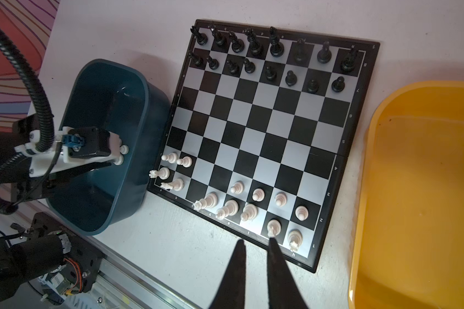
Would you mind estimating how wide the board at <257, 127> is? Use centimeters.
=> Best guess: 28 centimeters.
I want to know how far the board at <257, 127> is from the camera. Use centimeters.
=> 27 centimeters, roughly.
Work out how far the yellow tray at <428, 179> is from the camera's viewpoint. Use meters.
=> It's roughly 0.22 meters from the lens.
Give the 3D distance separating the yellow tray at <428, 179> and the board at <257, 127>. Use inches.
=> It comes to 8 inches.
